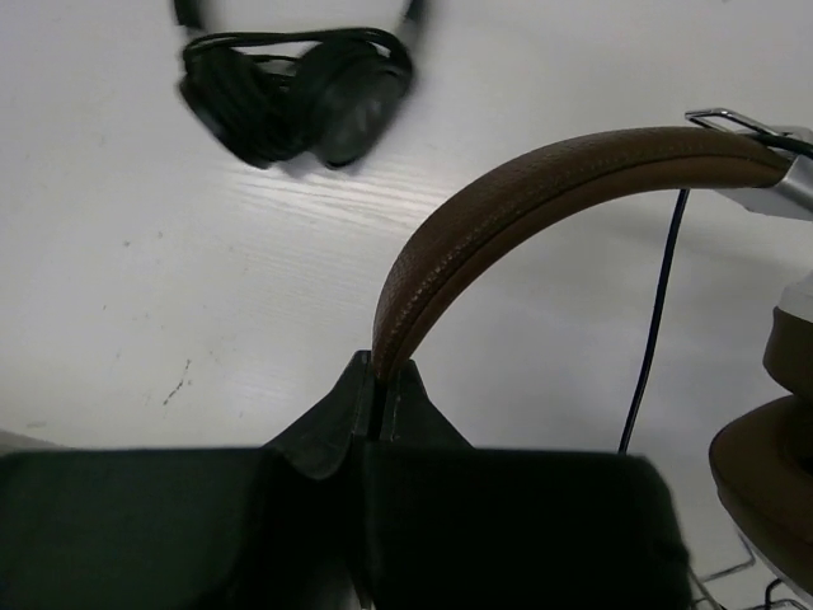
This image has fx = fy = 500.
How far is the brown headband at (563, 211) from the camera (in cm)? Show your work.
Real span: about 8.9 cm
Edge pixels: (378, 306), (721, 132)
Span in pixels = sqrt((721 - 378)^2 + (306 - 132)^2) = 385 px
Depth = focal length * real span / span in pixels = 500 * 8.9 / 385 = 11.6 cm
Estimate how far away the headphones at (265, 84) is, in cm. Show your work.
Real span: about 12.3 cm
Edge pixels: (179, 84), (409, 84)
Span in pixels = 409 - 179 = 230 px
Depth = focal length * real span / span in pixels = 500 * 12.3 / 230 = 26.7 cm
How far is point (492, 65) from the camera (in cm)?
29.9
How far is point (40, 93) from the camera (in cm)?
33.1
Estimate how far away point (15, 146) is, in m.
0.338
